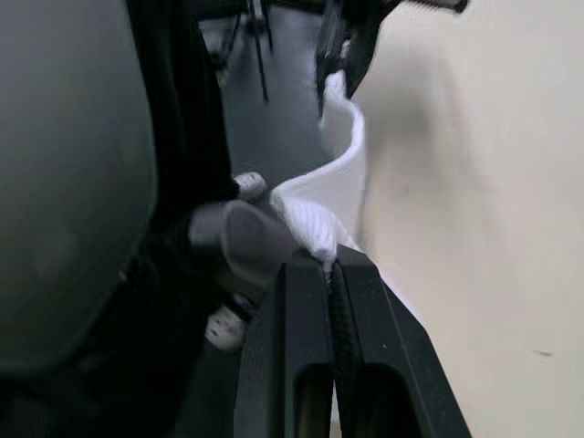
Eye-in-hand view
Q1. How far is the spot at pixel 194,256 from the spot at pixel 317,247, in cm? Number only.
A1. 31.4

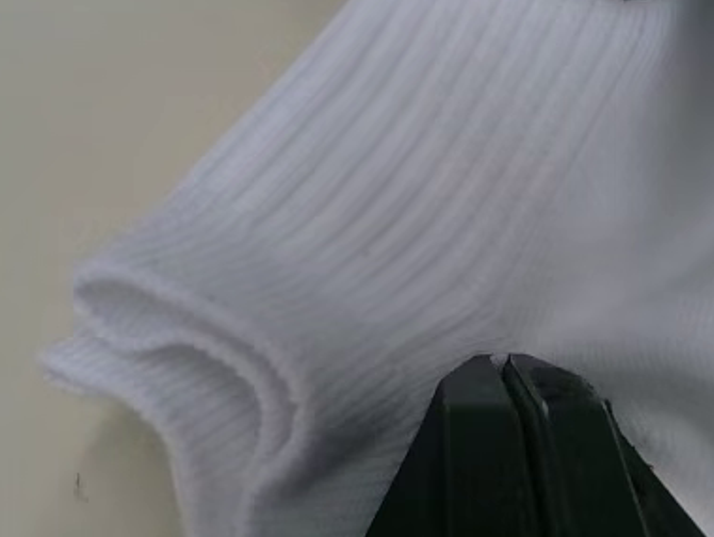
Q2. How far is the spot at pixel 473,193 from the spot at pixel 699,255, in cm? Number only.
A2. 3.0

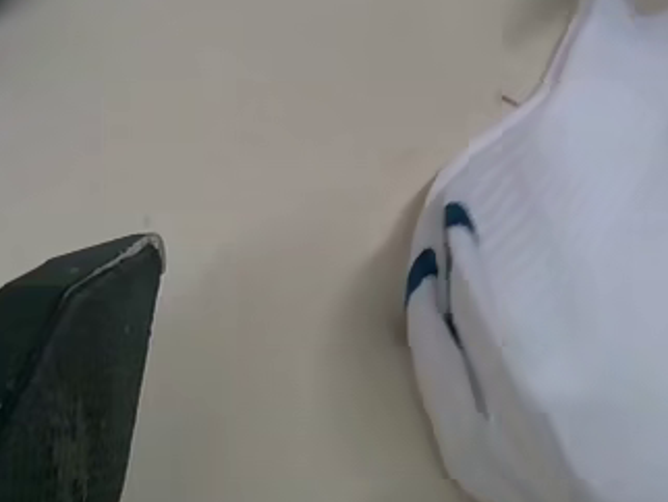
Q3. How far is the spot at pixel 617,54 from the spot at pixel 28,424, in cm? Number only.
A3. 25.5

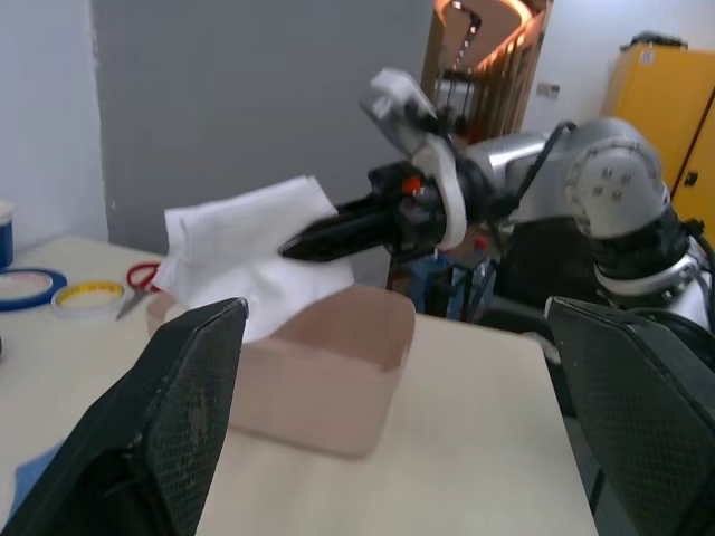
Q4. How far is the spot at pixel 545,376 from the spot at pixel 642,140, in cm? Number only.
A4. 35.5

